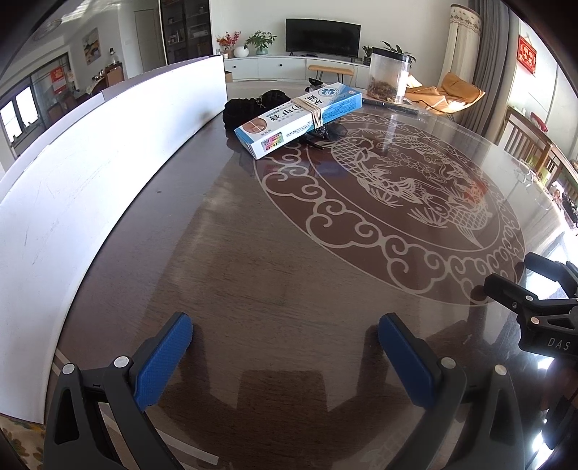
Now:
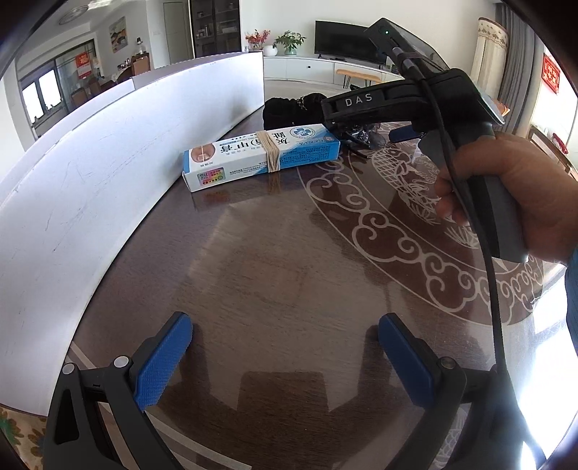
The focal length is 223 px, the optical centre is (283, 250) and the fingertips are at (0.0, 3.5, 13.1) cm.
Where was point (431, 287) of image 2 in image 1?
[393, 269]
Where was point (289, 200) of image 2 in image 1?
[247, 196]
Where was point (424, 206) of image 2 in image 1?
[385, 190]
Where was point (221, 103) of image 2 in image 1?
[185, 109]
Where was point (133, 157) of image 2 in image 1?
[98, 171]
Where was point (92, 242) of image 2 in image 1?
[67, 252]
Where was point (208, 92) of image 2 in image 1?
[173, 99]
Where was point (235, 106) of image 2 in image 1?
[199, 111]
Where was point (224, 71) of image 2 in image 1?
[187, 77]
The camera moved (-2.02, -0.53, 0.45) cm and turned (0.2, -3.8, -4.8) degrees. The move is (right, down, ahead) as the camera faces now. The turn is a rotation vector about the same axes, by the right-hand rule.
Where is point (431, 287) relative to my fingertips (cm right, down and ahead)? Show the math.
In image 1: (393, 269)
Lens distortion: too large to triangulate
Depth by eye ≈ 12.6 cm
Right of the camera ≈ 10.1 cm
Down from the camera ≈ 2.5 cm
From the fingertips = (right, down, depth) - fingertips = (10.1, 2.5, 12.6) - (0.0, 3.5, 13.1) = (10.1, -1.0, -0.5) cm
Between the fingers? no
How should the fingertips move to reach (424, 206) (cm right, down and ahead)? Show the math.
In image 1: (385, 190)
Lens distortion: too large to triangulate
Depth by eye ≈ 17.3 cm
Right of the camera ≈ 13.0 cm
Down from the camera ≈ -4.1 cm
From the fingertips = (right, down, depth) - fingertips = (13.0, -4.1, 17.3) - (0.0, 3.5, 13.1) = (13.0, -7.6, 4.2) cm
Between the fingers? no
